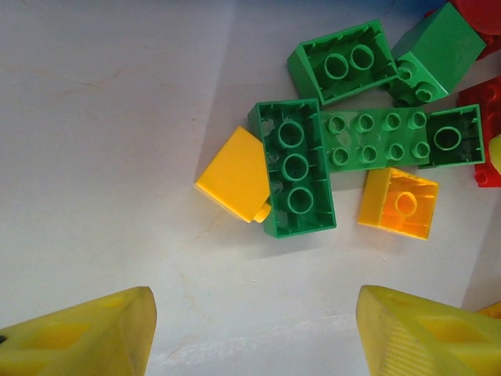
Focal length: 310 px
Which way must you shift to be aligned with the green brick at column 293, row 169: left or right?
right

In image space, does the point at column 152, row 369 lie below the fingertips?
yes

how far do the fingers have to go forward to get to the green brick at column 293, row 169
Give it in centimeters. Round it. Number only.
7

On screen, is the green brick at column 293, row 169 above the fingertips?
yes

